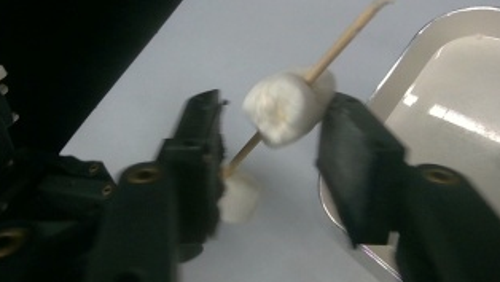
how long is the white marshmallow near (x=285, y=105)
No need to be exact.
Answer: 29mm
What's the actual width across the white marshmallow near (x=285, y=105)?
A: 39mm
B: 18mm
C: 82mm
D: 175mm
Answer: B
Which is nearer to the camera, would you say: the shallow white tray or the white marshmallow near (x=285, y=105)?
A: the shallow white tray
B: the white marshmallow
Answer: B
